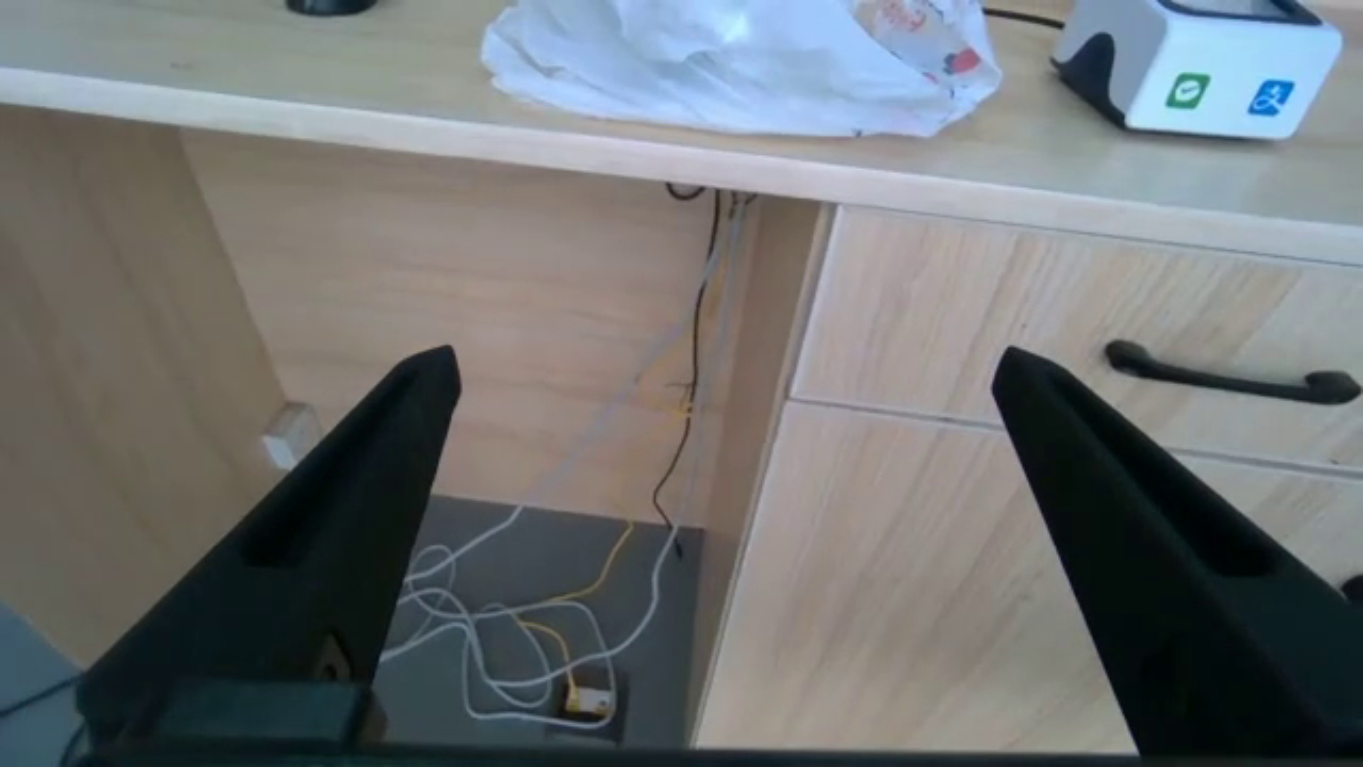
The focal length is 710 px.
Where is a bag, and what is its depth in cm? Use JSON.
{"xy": [806, 67], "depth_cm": 27.0}
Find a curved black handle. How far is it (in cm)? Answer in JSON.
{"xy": [1323, 393], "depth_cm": 34.3}
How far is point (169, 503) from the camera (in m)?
0.945
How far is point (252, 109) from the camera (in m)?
0.303
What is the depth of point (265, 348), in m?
1.089
